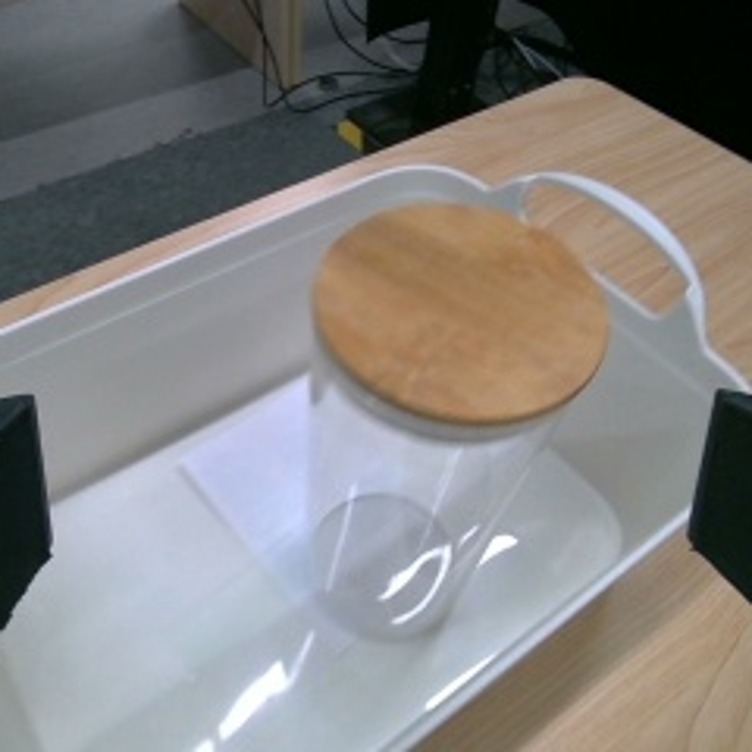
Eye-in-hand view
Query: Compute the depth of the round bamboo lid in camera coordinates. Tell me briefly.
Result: 0.157m or so.
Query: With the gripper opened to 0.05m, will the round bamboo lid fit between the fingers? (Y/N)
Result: N.
